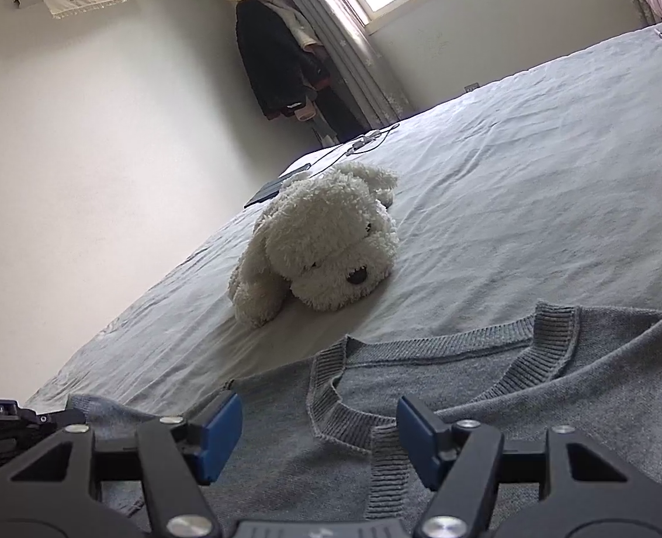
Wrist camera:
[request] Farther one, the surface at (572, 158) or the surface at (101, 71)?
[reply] The more distant is the surface at (101, 71).
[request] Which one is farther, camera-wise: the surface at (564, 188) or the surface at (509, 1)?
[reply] That's the surface at (509, 1).
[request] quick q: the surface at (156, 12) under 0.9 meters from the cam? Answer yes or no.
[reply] no
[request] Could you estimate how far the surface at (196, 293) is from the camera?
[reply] The depth is 0.83 meters.
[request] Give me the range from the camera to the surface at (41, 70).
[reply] Maybe 1.56 meters.
